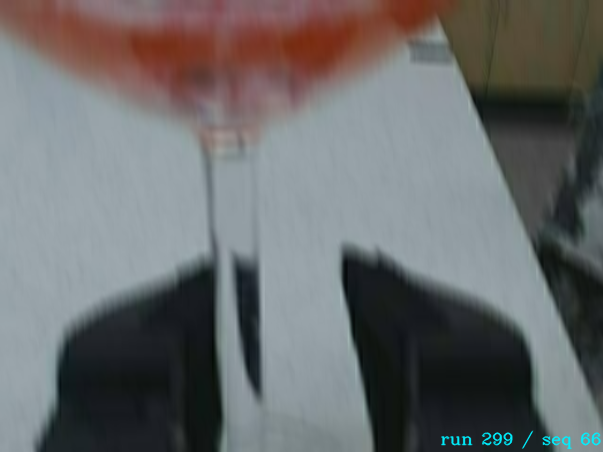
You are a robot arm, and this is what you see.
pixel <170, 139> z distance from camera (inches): 15.0
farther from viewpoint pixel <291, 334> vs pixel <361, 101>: pixel <361, 101>
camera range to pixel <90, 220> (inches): 11.5
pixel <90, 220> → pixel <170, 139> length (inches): 4.2
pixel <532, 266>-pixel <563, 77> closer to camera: pixel <532, 266>
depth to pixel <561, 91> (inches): 123.7
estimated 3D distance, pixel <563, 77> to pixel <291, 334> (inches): 129.5
